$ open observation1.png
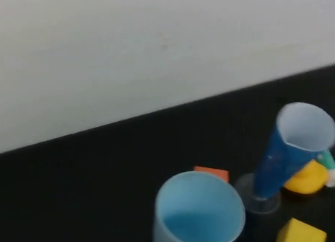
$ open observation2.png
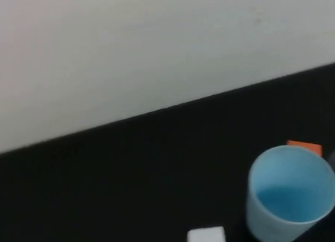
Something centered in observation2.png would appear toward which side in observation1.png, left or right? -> left
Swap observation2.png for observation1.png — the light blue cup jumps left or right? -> left
